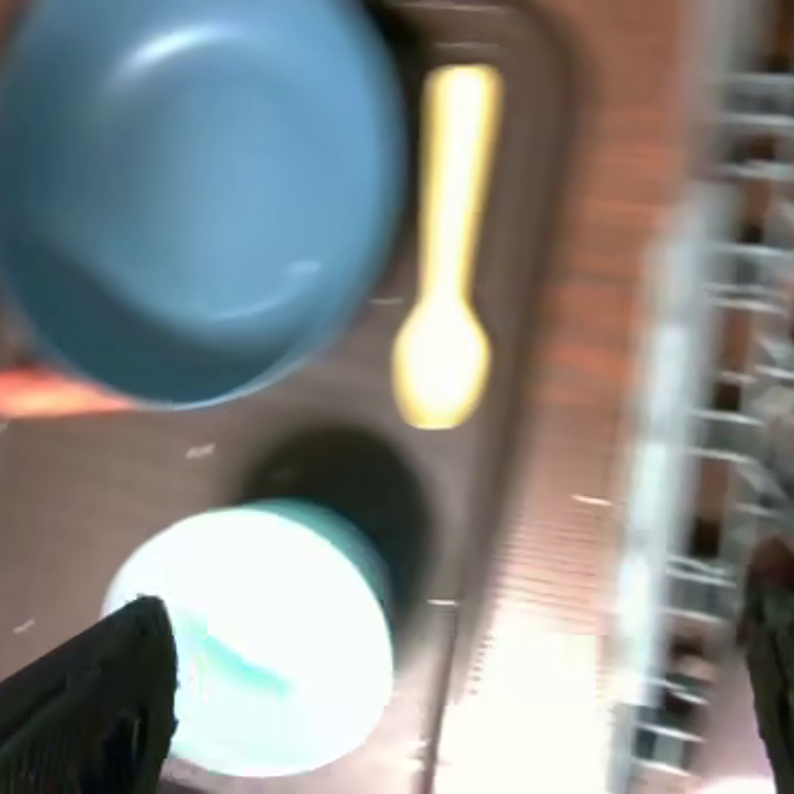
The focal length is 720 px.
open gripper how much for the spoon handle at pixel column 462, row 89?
1.1 in.

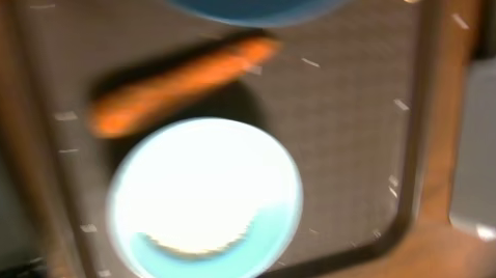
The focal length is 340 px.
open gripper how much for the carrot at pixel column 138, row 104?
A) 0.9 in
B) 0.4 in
A) 0.9 in

